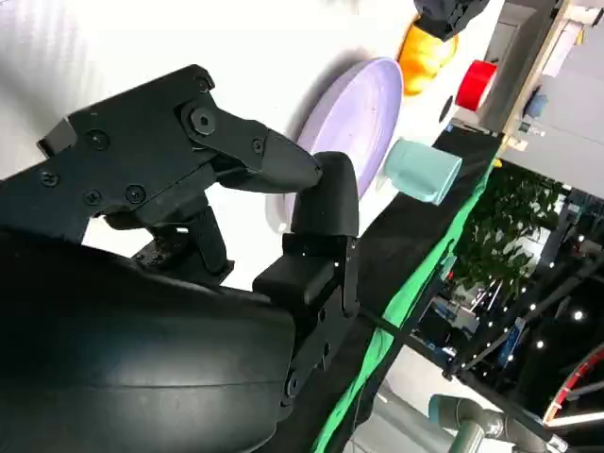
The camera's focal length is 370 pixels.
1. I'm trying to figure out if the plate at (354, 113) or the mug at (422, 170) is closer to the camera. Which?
The plate is closer to the camera.
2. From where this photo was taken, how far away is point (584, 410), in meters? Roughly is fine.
The camera is 4.54 m from point (584, 410).
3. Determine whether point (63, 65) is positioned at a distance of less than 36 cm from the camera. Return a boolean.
True
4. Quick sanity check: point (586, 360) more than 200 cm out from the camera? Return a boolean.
True
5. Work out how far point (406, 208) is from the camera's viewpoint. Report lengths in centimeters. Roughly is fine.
Somewhere near 104 cm.
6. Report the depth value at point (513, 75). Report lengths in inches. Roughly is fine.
It's 83 in away.
